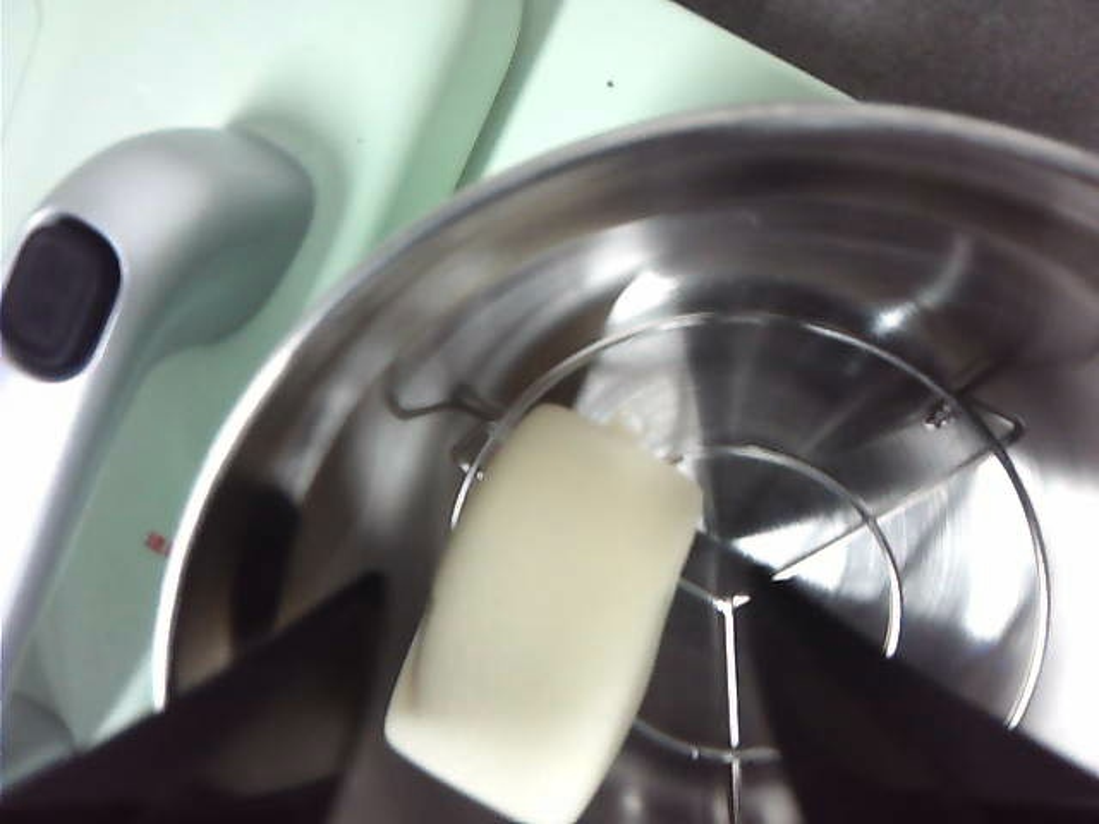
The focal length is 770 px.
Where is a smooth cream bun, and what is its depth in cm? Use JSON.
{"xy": [567, 517], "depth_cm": 10.7}
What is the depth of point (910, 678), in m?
0.087
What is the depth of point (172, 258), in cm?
11.1
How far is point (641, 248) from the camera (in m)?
0.120
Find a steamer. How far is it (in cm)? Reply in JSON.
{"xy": [825, 225], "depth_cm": 11.1}
